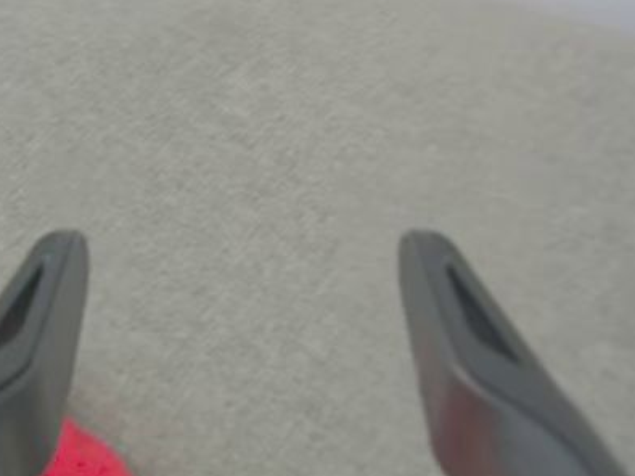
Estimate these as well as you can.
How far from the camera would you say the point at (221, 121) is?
34.0 cm
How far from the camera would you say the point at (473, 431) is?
8.6 cm
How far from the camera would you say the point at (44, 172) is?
31.8 cm
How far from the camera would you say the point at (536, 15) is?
41.3 cm
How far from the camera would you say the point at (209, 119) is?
34.0 cm
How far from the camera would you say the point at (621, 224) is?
30.4 cm
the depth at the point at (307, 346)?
26.6 cm
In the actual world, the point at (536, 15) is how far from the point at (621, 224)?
15.4 cm
